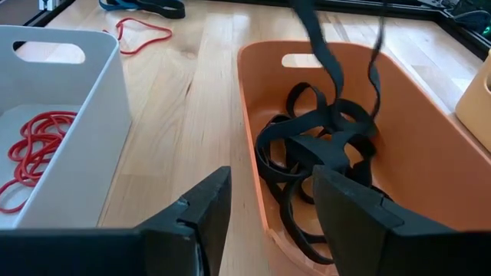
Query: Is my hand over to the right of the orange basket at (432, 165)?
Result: no
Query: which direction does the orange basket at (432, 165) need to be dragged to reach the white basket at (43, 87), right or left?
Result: left
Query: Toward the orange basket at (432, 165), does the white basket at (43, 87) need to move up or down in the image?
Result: down
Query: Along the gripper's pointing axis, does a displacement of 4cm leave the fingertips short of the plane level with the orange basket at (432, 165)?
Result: yes
